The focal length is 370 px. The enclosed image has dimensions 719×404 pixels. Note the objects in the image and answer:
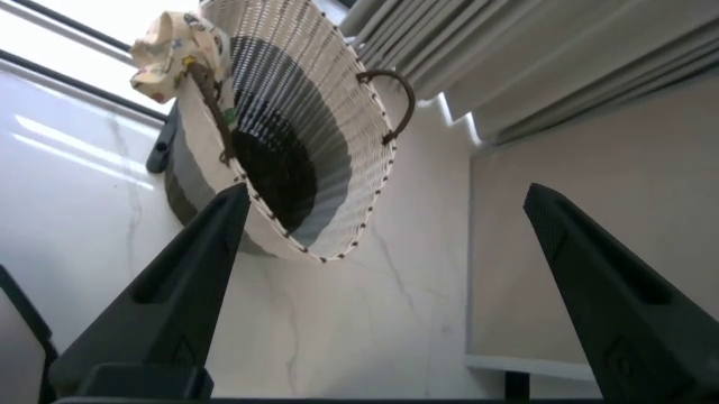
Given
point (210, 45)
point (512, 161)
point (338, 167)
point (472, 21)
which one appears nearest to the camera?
point (210, 45)

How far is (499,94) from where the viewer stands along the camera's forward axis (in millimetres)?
1335

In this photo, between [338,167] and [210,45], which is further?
[338,167]

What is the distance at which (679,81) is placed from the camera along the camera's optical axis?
42.66 inches

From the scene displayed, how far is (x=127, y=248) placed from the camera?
0.81m

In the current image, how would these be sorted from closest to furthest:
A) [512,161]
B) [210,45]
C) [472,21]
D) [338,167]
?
[210,45]
[338,167]
[472,21]
[512,161]

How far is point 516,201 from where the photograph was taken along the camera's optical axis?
4.324 ft

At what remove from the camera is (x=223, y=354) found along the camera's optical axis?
85.6 cm

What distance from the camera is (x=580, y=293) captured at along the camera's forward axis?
152 millimetres

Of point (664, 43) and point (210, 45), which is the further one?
point (664, 43)

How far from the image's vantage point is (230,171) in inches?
20.68

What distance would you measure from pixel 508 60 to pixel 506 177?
42.4 cm

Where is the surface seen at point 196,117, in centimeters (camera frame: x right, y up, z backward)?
(-23.8, 12.7, -53.3)

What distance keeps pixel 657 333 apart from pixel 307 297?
949 mm

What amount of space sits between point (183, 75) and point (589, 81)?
49.58 inches

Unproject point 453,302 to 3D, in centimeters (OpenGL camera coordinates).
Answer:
(33.8, -35.1, -128.3)

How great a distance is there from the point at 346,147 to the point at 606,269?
0.70 meters

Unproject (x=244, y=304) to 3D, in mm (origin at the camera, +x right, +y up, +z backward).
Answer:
(-284, -255, -911)

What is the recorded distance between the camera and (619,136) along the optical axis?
113.3 centimetres

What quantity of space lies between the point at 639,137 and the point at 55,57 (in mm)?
1573

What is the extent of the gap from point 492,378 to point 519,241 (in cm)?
50.8

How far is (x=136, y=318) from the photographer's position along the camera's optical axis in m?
0.12
